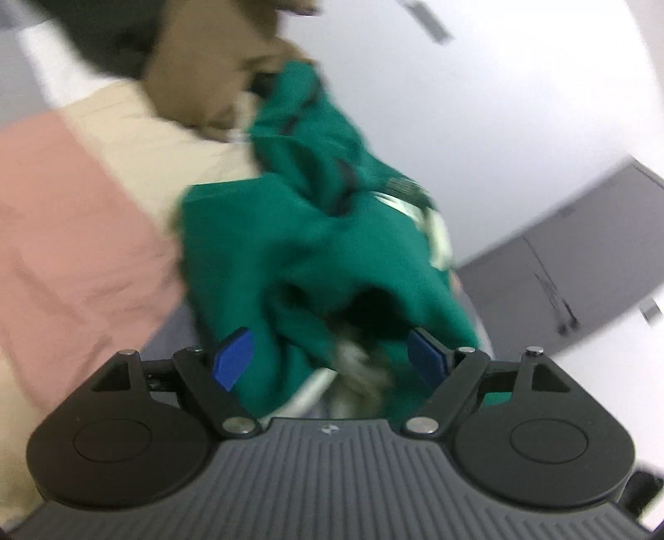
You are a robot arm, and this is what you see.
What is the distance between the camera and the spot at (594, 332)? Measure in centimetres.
108 cm.
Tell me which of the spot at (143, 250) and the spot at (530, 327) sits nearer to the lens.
The spot at (143, 250).
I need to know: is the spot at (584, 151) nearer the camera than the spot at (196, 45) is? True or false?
False.
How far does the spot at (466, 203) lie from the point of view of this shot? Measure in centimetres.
175 cm.
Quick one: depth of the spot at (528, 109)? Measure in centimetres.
131 cm.
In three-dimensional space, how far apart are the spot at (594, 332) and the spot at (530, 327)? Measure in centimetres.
38 cm.
